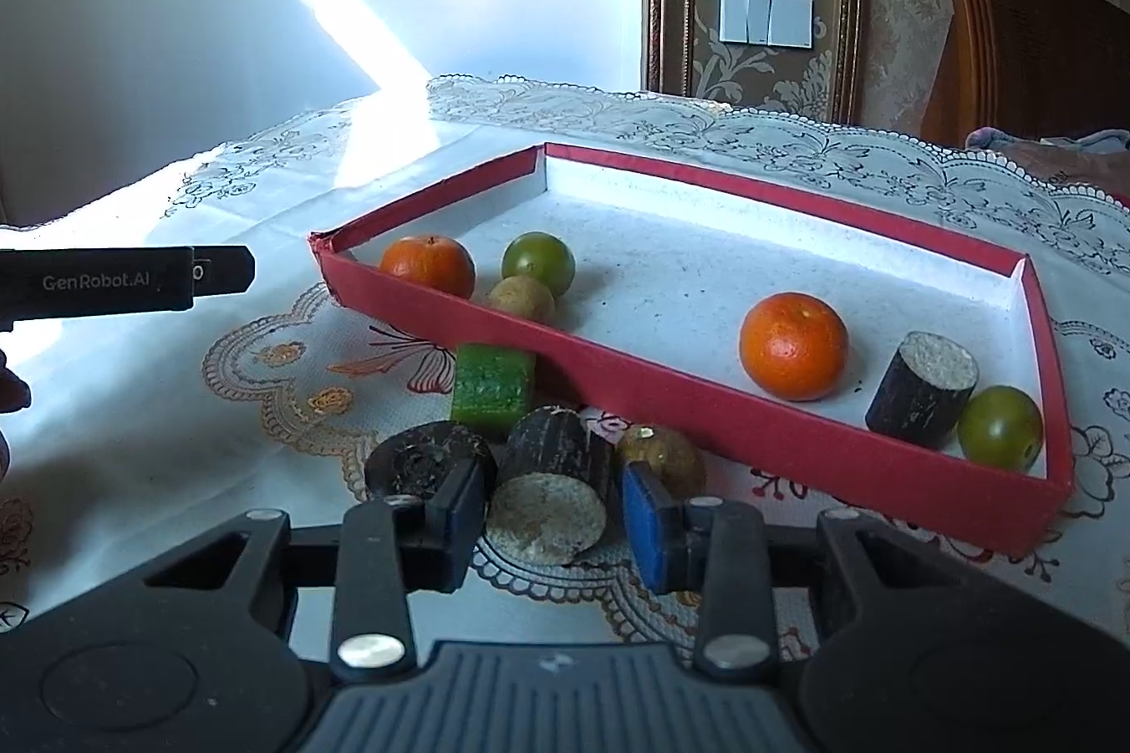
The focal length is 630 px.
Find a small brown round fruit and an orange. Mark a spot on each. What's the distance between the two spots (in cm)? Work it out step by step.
Small brown round fruit: pixel (519, 295), depth ≈ 25.6 cm
Orange: pixel (792, 337), depth ≈ 21.4 cm
Gap in the image plane ≈ 10.2 cm
Depth gap = 25.6 − 21.4 = 4.2 cm
Straight-line distance = √(gap in the image plane² + depth gap²) = √(10.2² + 4.2²) = 11.0 cm
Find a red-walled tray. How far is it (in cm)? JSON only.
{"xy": [677, 250], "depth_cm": 33.9}
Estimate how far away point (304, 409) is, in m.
0.231
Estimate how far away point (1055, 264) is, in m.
0.326
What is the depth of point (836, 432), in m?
0.168
